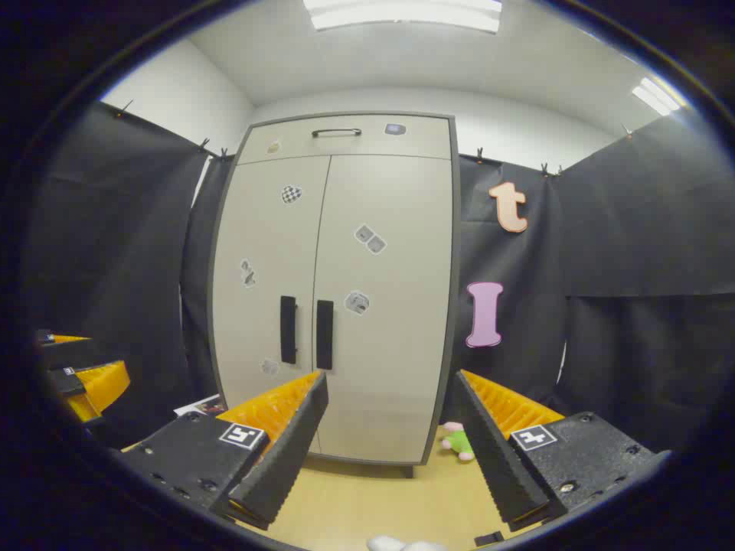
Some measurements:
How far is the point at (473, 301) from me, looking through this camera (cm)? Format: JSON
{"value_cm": 105.6}
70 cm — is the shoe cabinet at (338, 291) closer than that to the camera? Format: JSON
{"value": true}
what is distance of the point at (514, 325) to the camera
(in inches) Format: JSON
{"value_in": 39.7}
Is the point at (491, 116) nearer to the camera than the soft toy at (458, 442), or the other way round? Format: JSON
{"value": "soft toy at (458, 442)"}
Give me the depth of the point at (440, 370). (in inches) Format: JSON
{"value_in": 18.4}
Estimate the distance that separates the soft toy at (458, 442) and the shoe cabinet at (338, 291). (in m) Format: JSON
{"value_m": 0.695}
